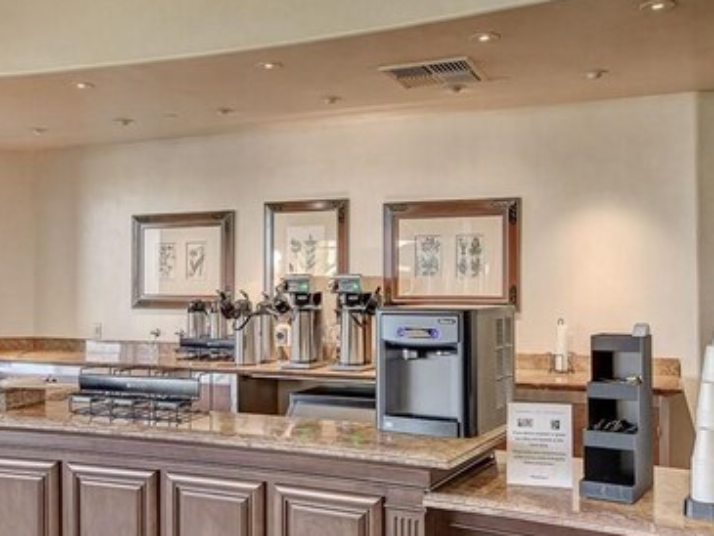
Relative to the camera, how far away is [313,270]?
5711 mm

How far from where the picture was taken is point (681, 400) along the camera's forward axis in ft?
15.5

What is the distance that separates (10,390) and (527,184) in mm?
3535

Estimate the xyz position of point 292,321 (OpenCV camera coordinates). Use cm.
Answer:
(-45, 37, 526)

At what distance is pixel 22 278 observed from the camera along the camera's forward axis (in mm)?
6394

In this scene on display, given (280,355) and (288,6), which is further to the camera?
(280,355)

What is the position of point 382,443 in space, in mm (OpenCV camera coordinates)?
(81, 581, 2530)

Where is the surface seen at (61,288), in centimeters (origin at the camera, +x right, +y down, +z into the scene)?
(-254, 18, 638)

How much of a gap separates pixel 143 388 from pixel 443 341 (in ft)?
4.11

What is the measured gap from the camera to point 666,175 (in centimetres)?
492

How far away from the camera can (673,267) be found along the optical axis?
4.90 meters

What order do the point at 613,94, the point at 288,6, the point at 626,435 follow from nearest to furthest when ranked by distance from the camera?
the point at 626,435 < the point at 288,6 < the point at 613,94

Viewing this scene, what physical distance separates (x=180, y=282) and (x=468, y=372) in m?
3.89

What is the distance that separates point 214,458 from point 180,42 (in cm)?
211

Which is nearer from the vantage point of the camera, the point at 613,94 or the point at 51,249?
the point at 613,94

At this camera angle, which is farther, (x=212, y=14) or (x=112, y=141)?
(x=112, y=141)

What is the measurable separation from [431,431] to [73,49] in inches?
107

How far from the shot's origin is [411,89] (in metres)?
4.57

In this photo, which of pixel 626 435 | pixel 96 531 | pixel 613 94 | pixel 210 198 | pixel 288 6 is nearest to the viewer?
pixel 626 435

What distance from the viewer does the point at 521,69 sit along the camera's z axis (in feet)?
13.8

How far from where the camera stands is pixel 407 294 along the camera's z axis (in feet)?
18.0

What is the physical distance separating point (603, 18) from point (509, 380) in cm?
163

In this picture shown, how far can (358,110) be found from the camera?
5159 millimetres
